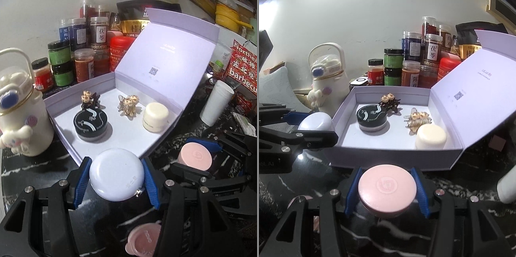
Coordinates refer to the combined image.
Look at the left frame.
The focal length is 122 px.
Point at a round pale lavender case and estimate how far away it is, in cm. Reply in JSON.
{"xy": [116, 174], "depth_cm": 9.5}
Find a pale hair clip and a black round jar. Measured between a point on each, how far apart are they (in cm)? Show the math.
Pale hair clip: at (128, 104), depth ≈ 26.4 cm
Black round jar: at (91, 122), depth ≈ 22.6 cm
Gap across the image ≈ 8.5 cm
Depth gap = 26.4 − 22.6 = 3.8 cm
Distance = √(gap across the image² + depth gap²) = √(8.5² + 3.8²) = 9.3 cm
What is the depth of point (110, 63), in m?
0.383
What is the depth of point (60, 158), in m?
0.210
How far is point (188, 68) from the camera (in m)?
0.226
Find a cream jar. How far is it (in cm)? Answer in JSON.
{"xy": [155, 116], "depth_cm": 22.9}
